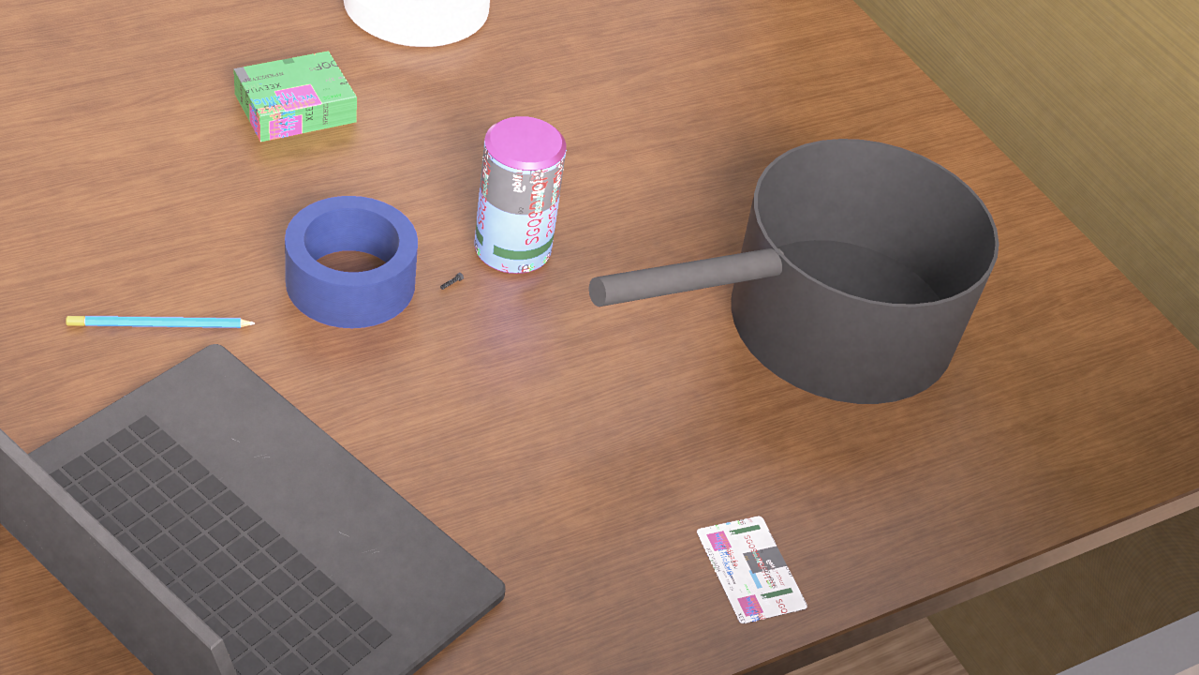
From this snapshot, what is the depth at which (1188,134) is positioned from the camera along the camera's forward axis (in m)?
1.433

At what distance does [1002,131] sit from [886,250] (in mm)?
290

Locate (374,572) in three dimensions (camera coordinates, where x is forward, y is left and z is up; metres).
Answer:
(1.132, 0.157, -0.163)

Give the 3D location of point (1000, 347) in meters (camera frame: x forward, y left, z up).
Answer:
(1.389, -0.342, -0.008)

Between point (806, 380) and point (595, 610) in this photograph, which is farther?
point (806, 380)

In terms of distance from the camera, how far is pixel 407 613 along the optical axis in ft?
3.649

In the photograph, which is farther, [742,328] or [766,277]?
[742,328]

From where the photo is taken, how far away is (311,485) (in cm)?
117.8

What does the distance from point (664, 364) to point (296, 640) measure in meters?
0.393

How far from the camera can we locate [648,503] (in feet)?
4.006

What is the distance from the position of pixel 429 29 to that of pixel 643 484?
55.7 centimetres

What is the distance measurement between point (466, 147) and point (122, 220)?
1.027 feet

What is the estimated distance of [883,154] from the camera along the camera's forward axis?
1.380 metres

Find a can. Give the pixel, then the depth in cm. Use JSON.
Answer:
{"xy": [519, 194], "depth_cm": 130.7}

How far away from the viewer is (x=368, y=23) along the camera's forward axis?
157.0 centimetres

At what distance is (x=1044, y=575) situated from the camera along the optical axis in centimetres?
177.7

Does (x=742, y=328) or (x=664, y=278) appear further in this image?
(x=742, y=328)

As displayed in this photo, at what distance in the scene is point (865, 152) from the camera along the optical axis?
1381 mm
